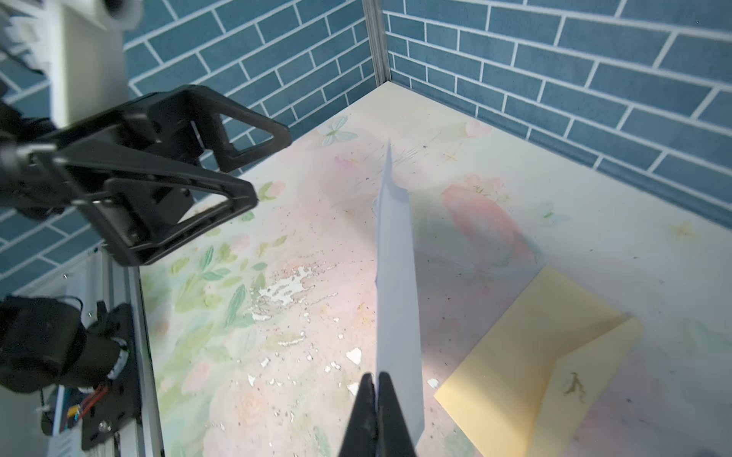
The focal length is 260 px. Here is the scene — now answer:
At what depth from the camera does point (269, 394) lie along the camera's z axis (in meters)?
0.33

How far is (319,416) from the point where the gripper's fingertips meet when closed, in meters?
0.26

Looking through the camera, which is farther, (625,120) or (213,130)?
(625,120)

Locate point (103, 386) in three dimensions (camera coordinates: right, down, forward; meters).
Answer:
(-0.382, 0.194, 0.365)

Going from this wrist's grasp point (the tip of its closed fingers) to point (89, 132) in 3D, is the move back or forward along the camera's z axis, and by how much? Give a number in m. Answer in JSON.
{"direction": "forward", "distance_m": 0.051}

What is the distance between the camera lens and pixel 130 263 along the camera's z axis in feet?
0.49

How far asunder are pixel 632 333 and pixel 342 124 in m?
0.62

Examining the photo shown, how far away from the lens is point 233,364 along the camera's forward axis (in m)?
0.36

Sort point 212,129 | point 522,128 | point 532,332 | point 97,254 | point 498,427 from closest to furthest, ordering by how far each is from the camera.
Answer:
point 212,129, point 498,427, point 532,332, point 522,128, point 97,254

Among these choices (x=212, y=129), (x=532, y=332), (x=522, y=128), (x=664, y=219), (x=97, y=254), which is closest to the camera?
(x=212, y=129)

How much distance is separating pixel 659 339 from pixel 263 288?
0.51 metres

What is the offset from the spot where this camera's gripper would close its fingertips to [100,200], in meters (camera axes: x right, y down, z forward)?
(-0.134, -0.069, 0.034)

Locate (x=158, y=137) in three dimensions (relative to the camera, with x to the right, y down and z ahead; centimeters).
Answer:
(-14.1, -6.3, 17.0)

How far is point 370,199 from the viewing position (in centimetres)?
47.8

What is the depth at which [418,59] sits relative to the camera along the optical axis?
619mm

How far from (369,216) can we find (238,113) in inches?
10.90

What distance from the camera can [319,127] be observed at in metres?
0.65

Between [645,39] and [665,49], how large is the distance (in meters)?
0.03

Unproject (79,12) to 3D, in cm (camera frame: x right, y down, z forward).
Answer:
(-14.3, -10.4, 12.7)

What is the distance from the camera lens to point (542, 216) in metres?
0.39

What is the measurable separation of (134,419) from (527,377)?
0.50m

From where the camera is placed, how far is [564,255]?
35.1cm

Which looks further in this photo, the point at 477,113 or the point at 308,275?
the point at 477,113

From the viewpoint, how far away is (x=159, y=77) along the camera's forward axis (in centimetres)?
47.6

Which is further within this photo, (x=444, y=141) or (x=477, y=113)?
(x=477, y=113)

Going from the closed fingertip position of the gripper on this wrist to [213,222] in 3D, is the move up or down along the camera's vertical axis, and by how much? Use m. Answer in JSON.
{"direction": "up", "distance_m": 0.060}

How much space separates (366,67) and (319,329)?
0.66m
